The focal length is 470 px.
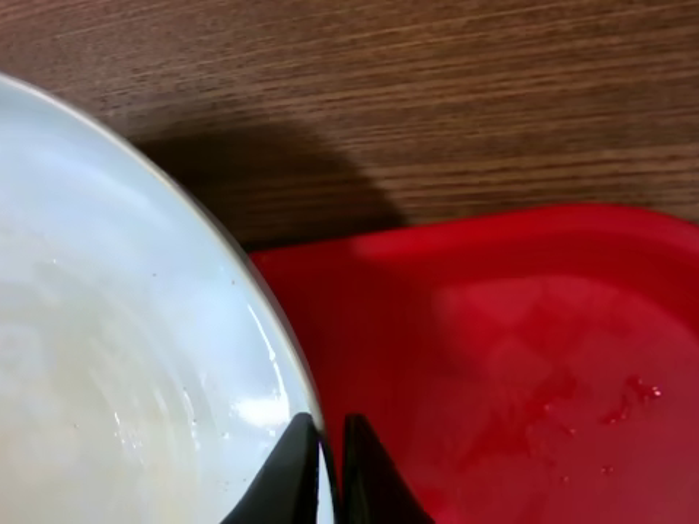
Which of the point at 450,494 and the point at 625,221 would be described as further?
the point at 450,494

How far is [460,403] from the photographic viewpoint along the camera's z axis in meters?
0.11

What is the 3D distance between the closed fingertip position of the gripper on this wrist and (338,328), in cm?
3.0

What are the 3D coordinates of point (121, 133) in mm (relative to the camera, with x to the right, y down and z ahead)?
(-65, -37, 132)

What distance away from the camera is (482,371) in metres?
0.11

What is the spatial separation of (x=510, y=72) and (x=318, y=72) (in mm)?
45

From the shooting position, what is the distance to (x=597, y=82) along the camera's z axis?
0.340 ft

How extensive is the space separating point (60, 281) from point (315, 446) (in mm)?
78

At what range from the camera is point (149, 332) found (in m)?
0.11

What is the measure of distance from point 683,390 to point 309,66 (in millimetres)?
112

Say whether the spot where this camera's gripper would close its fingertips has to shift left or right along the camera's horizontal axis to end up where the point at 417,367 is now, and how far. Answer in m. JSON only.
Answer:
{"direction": "right", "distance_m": 0.021}

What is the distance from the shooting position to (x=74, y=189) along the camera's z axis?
0.339ft

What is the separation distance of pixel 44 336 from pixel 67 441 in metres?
0.03

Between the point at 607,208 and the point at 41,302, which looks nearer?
the point at 607,208

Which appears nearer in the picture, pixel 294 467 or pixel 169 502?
pixel 294 467

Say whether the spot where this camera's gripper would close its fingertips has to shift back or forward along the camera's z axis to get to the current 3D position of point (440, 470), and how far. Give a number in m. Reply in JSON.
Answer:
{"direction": "forward", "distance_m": 0.022}

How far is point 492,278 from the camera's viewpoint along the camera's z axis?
0.11m

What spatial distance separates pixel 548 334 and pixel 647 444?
1.23 inches

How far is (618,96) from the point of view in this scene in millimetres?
103

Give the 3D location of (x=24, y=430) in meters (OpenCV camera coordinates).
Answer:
(-0.091, 0.047, 0.127)

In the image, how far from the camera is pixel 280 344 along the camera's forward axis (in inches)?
3.90

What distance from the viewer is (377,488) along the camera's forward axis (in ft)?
0.21

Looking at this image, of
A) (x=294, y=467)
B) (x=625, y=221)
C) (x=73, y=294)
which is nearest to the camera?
(x=294, y=467)

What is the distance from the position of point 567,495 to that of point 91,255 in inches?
4.87

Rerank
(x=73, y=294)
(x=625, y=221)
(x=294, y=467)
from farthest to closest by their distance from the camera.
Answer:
(x=73, y=294)
(x=625, y=221)
(x=294, y=467)

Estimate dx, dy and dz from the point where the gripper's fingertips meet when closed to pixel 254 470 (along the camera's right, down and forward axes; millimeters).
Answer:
(-19, 16, 19)

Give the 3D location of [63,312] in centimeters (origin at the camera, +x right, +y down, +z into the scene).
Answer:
(-7.2, 1.3, 11.4)
